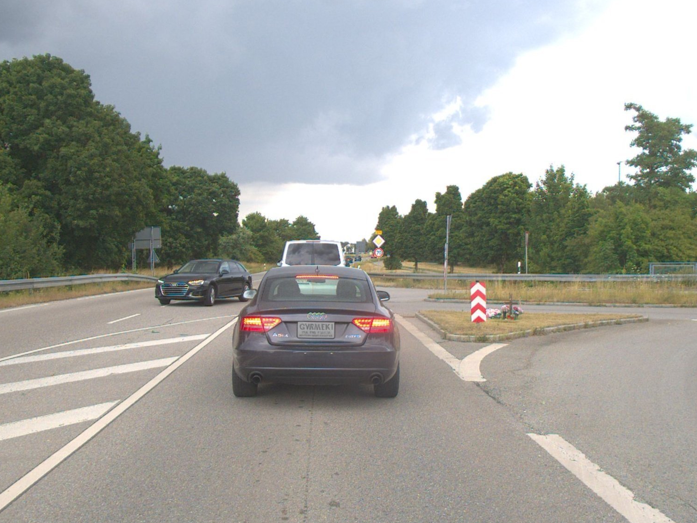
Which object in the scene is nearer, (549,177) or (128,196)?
(128,196)

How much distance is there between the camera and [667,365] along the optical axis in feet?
36.0

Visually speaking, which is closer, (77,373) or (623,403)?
(623,403)

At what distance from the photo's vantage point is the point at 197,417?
23.4 ft

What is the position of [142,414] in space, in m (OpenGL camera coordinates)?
(-2.00, -1.41, -7.24)

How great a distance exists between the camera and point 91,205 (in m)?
38.3

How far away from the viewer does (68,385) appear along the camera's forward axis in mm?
8768

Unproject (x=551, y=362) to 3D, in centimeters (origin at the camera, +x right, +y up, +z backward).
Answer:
(298, -142, -1107)

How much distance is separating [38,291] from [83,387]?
2218cm

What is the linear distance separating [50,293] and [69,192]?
13489 millimetres

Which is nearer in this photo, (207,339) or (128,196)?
(207,339)

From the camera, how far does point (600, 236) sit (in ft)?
133

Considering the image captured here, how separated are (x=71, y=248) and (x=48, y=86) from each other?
27.4 ft

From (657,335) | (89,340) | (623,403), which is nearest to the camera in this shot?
(623,403)

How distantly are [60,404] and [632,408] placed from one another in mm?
5865

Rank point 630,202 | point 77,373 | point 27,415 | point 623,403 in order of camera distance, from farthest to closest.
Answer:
point 630,202 → point 77,373 → point 623,403 → point 27,415

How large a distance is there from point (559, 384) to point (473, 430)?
2816 mm

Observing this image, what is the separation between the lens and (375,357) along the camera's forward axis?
291 inches

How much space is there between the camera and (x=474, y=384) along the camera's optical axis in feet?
29.9

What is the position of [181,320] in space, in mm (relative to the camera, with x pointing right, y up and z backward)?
(-4008, -1353, -17920)

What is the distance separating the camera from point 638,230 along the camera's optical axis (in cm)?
3908

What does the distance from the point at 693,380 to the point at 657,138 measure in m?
38.6

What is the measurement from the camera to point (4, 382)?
29.7 ft
